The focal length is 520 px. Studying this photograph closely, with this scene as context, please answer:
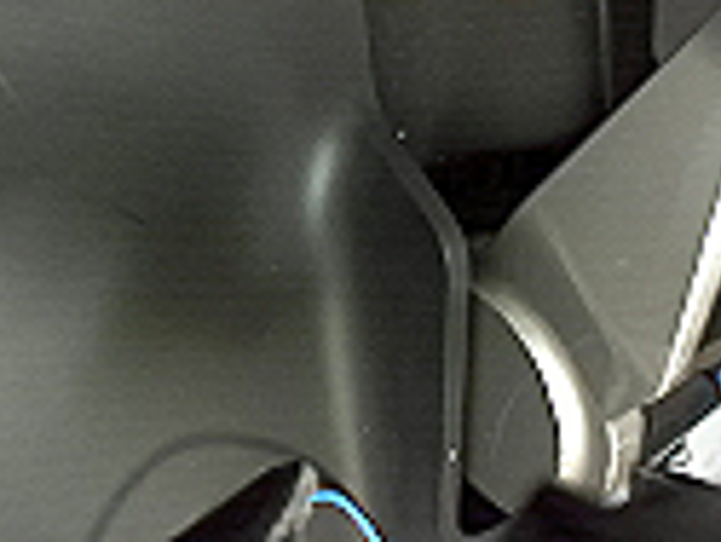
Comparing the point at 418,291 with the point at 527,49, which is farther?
the point at 527,49

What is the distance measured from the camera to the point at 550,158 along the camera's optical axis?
0.966 feet

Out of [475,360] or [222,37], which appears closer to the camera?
[222,37]

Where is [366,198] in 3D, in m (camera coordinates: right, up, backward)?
(0.002, 0.027, -0.194)

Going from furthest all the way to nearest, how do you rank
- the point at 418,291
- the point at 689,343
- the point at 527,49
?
the point at 527,49 → the point at 418,291 → the point at 689,343

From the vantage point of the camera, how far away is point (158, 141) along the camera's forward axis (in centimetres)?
16.4

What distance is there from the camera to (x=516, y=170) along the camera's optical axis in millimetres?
283

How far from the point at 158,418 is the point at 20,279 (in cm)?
6.5

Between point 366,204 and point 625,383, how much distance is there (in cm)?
10.8

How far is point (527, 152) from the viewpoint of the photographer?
28.5 cm

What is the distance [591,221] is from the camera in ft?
0.532

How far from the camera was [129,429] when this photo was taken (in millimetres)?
179

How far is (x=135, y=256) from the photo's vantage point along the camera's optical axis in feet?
0.551

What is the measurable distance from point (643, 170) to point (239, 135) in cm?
12.7

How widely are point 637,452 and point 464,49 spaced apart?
0.632 ft

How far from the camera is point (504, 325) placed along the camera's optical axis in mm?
185

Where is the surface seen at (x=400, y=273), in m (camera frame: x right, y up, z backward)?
(0.015, -0.001, -0.195)

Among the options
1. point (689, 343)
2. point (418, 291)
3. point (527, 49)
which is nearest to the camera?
point (689, 343)

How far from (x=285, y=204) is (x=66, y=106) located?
7.3 cm

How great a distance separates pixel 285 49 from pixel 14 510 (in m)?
0.174

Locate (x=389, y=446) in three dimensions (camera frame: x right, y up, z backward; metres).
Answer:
(0.013, -0.079, -0.230)

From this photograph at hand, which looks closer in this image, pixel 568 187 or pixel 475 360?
pixel 568 187

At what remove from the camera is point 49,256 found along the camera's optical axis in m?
0.155
